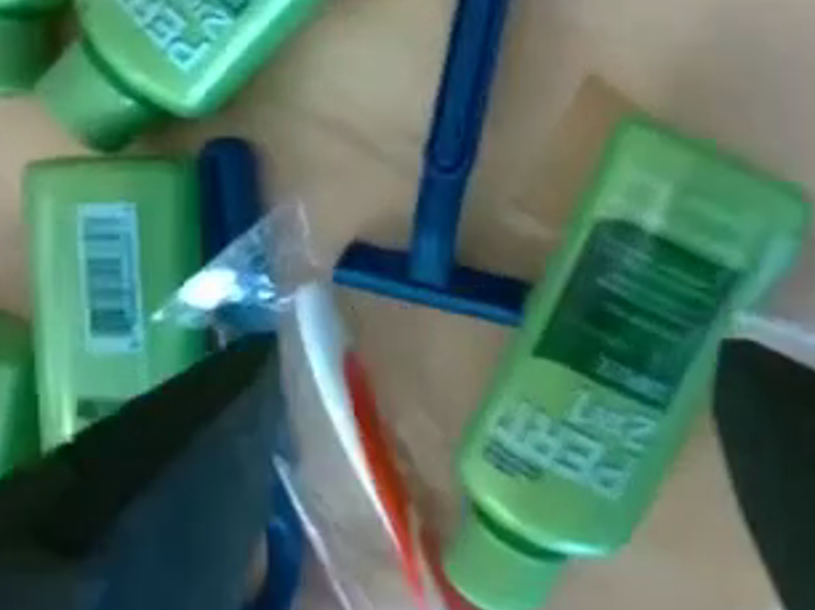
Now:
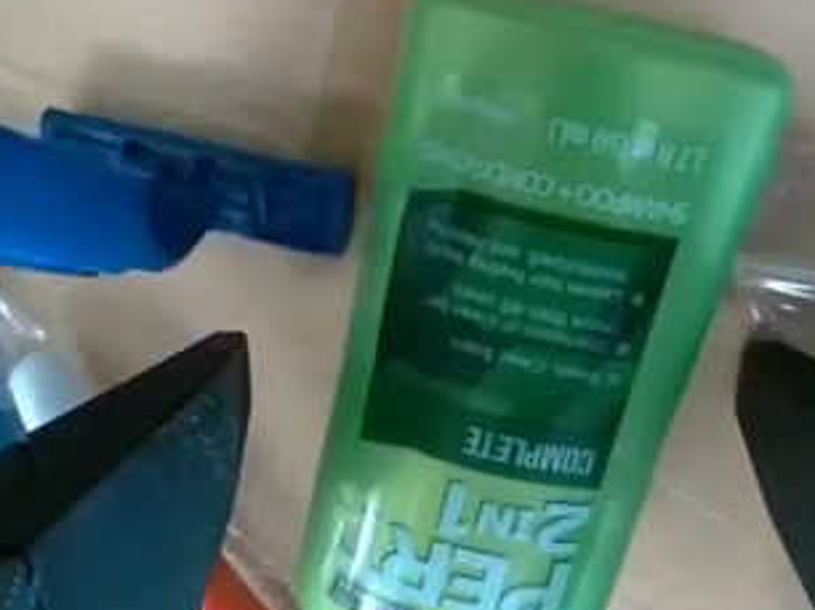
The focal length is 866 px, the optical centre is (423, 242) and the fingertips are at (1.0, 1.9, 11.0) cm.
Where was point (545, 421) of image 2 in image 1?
[646, 360]
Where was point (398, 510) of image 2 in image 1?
[544, 401]
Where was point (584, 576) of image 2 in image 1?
[643, 470]
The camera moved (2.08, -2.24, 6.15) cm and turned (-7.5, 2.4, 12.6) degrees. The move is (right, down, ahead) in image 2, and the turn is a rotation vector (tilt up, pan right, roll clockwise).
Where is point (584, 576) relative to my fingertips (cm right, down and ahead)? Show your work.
In image 1: (643, 470)
Lens distortion: small
Corrected for the turn = (643, 470) rotated by (7.5, -2.4, -12.6) degrees = (631, 304)
Shift in y = 304 - 576 = -272 px
Pixels from centre = 304 - 242 = 62 px
Depth = (focal length · move down - pixels from centre · move ahead) / shift = (866 · (-2.24) - 62 · 6.15) / (-272) = (-1939.84 - 381.3) / (-272) = -2321.14 / (-272) = 8.5 cm
Right of the camera = (x - centre x) · depth / focal length = (584 - 423) · 8.5 / 866 = 1.6 cm
Down from the camera = (y - centre y) · depth / focal length = (576 - 242) · 8.5 / 866 = 3.3 cm
Offset = (right, down, depth) - fingertips = (1.6, 3.3, 8.5) - (1.0, 1.9, 11.0) = (0.6, 1.4, -2.5) cm
Between the fingers? maybe
